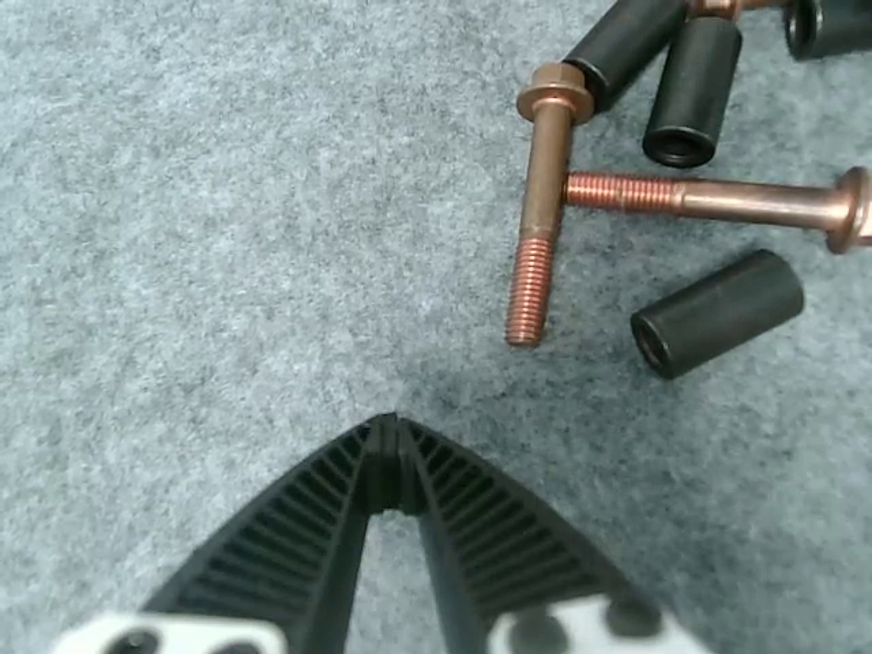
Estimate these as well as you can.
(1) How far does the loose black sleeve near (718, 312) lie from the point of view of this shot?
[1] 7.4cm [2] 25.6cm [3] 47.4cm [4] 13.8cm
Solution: 4
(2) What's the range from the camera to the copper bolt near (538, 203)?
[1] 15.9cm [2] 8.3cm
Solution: 1
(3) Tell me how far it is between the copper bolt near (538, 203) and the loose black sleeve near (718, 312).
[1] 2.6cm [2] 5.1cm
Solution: 2
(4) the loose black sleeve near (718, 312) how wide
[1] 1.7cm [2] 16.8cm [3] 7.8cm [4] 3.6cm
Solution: 1
